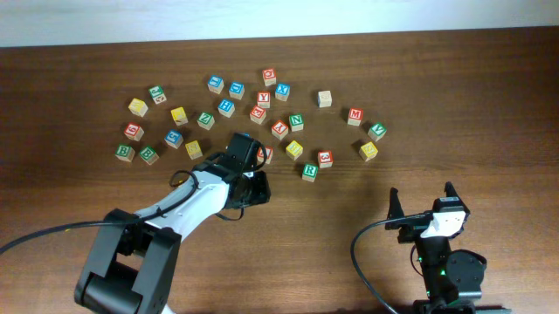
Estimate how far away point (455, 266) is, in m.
0.603
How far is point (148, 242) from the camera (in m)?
0.488
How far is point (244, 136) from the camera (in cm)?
72.5
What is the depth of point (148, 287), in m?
0.449
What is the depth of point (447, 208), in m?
0.769
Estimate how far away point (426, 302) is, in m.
0.654
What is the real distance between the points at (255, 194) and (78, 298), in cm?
41.7
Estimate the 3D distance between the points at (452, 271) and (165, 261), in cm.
42.0
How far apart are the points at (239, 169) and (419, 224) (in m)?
0.333
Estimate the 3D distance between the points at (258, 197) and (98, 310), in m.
0.410
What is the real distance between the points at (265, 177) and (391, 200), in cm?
25.6
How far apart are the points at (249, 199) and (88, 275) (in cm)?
38.9
